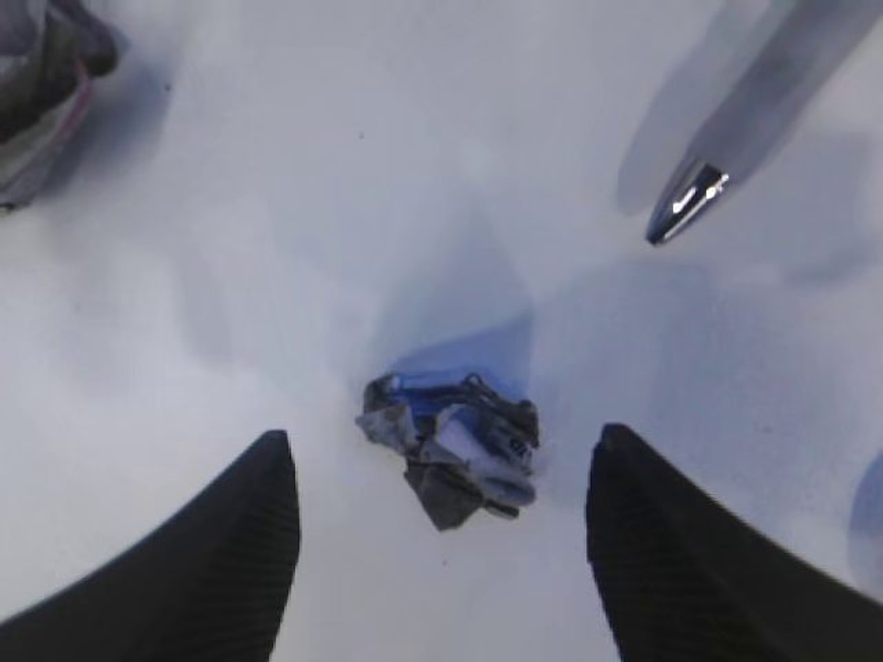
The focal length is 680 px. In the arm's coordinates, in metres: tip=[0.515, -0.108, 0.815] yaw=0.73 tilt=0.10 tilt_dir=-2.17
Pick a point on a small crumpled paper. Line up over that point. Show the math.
Small crumpled paper: at (458, 447)
Going straight down, the gripper lands at: (438, 438)
Gap right in the picture ~ 0.004 m
Gap up in the picture ~ -0.001 m
Picture right, in the arm's axes = (cos(yaw), sin(yaw)) = (cos(0.73), sin(0.73)) = (0.745, 0.667)
Picture up, in the arm's axes = (-sin(yaw), cos(yaw)) = (-0.667, 0.745)
Move = gap right * picture right + gap up * picture up = 0.004 * (0.745, 0.667) + (-0.001) * (-0.667, 0.745) = (0.004, 0.002) m
Goal = tip + move = (0.515, -0.108) + (0.004, 0.002) = (0.519, -0.106) m
Length of the move = sqrt(0.004**2 + 0.002**2) = 0.004 m
Lined up already (within 0.02 m)? 0.004 < 0.02, so yes
